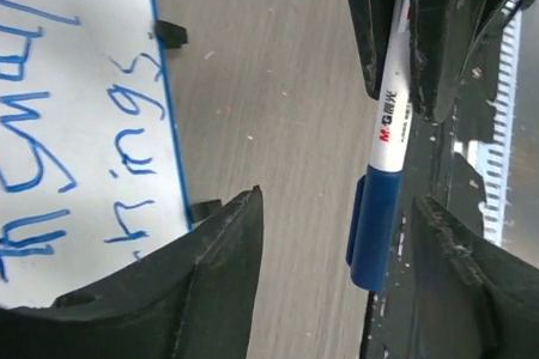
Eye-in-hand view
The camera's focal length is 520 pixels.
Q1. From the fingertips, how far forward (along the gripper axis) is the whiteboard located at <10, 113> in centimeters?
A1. 9.0cm

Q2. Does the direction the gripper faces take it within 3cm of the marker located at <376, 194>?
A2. Yes

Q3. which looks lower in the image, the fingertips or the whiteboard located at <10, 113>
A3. The fingertips

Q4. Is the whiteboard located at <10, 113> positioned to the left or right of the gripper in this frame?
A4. Left

